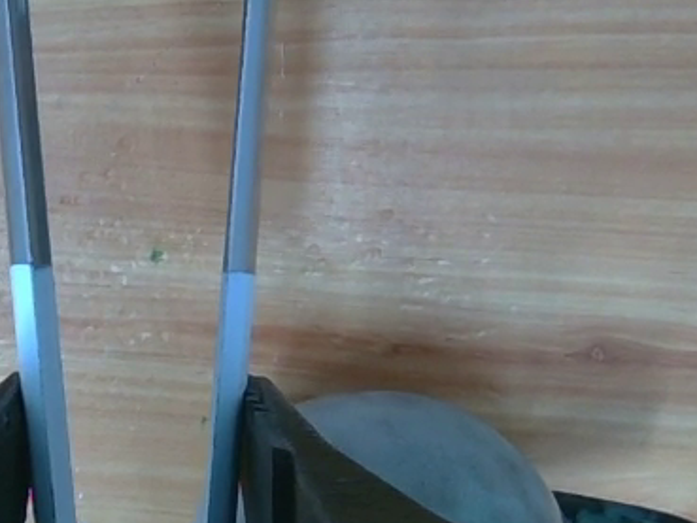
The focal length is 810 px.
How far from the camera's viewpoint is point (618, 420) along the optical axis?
24.9 centimetres

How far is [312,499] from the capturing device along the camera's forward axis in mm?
87

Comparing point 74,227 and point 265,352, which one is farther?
point 265,352

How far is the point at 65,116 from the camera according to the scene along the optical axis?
7.69 inches

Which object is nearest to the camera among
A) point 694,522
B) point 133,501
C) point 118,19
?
point 118,19

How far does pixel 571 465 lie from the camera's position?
0.830ft

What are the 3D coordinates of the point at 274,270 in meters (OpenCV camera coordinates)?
(-0.020, 0.003, 0.218)

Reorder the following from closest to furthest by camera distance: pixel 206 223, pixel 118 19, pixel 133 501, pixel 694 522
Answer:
pixel 118 19 < pixel 206 223 < pixel 133 501 < pixel 694 522

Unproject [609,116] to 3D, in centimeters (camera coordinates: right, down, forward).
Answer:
(6.0, -3.5, 21.3)

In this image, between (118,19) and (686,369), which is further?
(686,369)

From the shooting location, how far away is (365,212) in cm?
21.5

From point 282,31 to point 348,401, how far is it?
91 millimetres

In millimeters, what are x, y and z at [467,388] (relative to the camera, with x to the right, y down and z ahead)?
(32, 36, 239)

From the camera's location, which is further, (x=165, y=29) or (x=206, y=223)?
(x=206, y=223)

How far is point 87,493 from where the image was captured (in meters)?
0.24

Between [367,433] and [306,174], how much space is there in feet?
0.22

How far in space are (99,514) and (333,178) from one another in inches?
5.07

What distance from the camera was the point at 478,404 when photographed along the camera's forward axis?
24.2 centimetres

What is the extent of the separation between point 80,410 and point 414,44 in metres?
0.14

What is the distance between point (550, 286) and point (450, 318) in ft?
0.09

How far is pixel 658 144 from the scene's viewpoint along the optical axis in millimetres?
218

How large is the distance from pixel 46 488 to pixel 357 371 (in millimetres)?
125

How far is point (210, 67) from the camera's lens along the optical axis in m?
0.20
